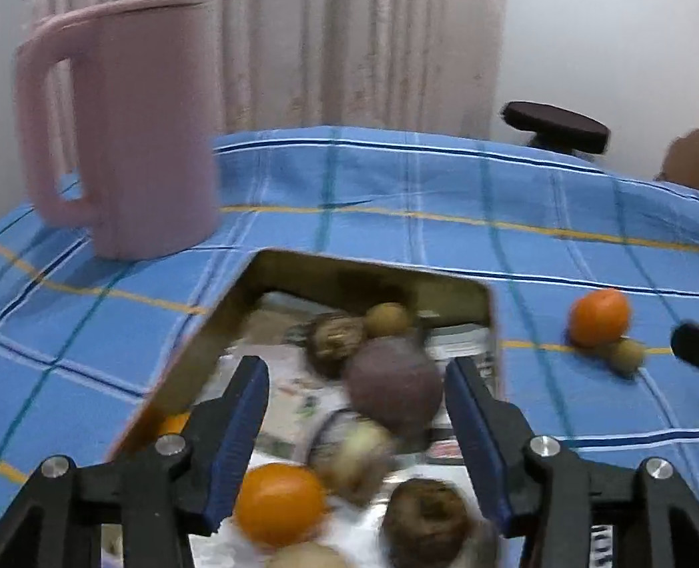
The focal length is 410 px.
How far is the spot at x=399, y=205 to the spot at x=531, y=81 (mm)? Around 2422 mm.
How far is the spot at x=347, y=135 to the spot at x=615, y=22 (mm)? Around 2445 mm.
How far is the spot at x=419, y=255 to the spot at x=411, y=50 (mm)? Around 1562 mm.
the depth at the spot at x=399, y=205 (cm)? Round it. Around 38 cm.
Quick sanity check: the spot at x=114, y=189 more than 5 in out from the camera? Yes.
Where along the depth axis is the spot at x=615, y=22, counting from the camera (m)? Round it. Around 1.67 m.
